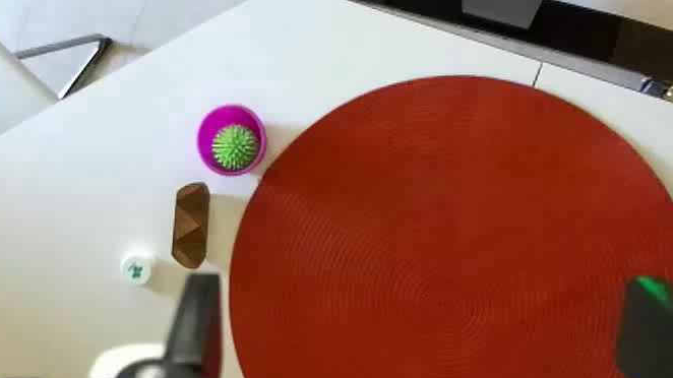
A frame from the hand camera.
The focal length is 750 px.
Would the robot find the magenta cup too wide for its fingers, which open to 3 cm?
Yes.
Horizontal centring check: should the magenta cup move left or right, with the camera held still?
Right.
